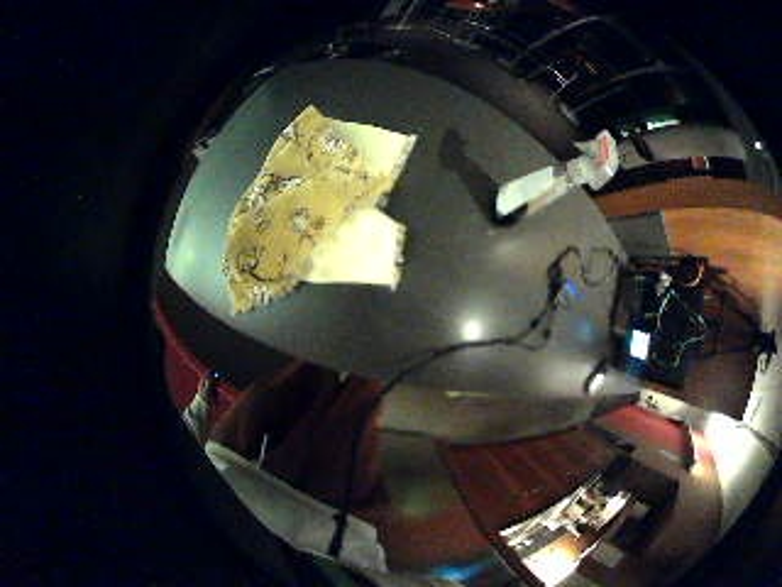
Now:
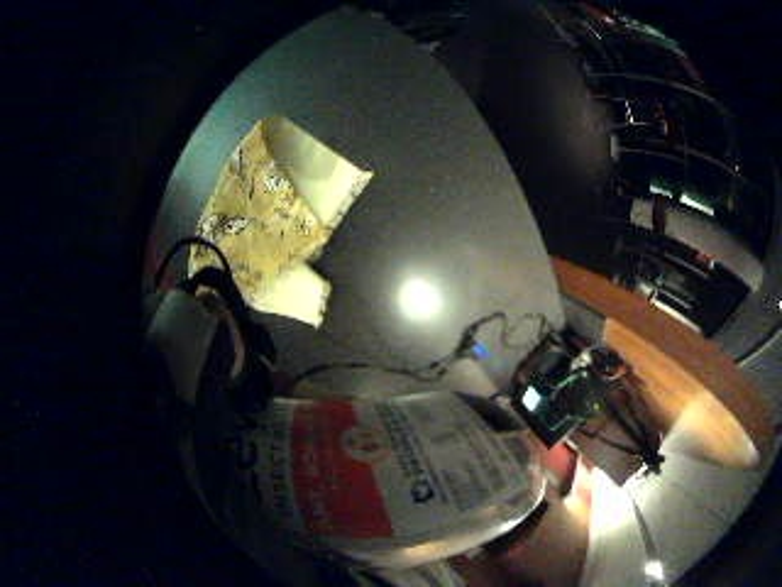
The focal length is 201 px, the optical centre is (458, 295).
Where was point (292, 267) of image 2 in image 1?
[359, 207]
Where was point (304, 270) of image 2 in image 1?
[375, 212]
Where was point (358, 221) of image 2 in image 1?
[422, 173]
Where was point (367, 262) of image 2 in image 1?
[440, 207]
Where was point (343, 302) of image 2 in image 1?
[420, 252]
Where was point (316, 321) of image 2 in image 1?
[391, 278]
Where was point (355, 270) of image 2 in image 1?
[429, 216]
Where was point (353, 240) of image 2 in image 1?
[421, 189]
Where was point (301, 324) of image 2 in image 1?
[370, 290]
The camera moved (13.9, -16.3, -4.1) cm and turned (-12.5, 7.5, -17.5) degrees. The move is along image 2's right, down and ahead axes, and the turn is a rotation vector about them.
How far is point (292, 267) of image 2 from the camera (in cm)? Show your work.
Match in image 1: (359, 207)
Lens distortion: too large to triangulate
Estimated depth ≈ 23.2 cm
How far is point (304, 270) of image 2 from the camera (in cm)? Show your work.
Match in image 1: (375, 212)
Lens distortion: too large to triangulate
Estimated depth ≈ 24.5 cm
